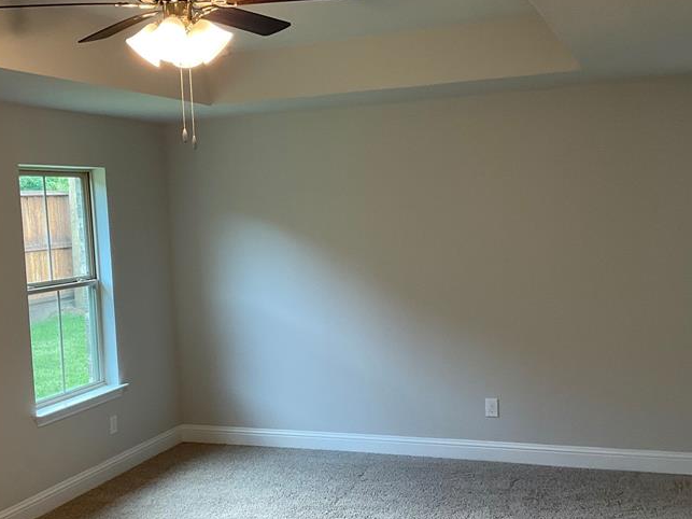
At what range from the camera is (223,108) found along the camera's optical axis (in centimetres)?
530

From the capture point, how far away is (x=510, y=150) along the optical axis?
526cm

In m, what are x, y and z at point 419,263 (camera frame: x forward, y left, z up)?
(5.49, -0.45, -0.02)

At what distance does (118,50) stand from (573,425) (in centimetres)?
333

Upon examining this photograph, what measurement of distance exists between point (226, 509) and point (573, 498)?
1846 mm

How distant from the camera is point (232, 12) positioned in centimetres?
293

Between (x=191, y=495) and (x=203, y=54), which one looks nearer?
(x=203, y=54)

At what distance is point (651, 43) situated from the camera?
386 cm

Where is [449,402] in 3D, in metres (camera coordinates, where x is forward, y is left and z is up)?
(5.48, -0.64, -0.89)

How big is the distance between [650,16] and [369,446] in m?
3.32

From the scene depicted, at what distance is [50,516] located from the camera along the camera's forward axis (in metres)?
4.62

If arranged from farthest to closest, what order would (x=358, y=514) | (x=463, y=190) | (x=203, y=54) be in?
(x=463, y=190) → (x=358, y=514) → (x=203, y=54)

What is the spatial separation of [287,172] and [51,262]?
1.62 metres

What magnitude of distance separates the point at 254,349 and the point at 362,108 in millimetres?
1763

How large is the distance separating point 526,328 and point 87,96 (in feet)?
9.32

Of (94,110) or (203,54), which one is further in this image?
(94,110)

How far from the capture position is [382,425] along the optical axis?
18.5ft

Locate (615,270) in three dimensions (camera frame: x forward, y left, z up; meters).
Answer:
(5.12, -1.54, -0.07)

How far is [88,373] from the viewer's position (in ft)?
17.4

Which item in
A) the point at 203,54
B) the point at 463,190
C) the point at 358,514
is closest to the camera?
the point at 203,54

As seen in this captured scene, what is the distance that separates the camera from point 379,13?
427cm

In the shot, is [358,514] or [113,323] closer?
[358,514]

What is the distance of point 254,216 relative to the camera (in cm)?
584
